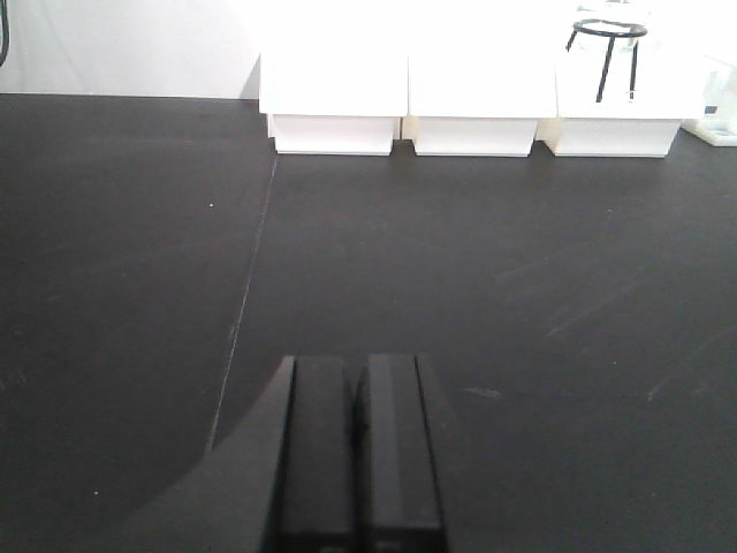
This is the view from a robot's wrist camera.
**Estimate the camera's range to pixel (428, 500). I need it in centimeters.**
7

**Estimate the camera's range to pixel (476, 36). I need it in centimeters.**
62

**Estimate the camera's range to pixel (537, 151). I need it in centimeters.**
67

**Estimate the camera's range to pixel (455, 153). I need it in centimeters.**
65

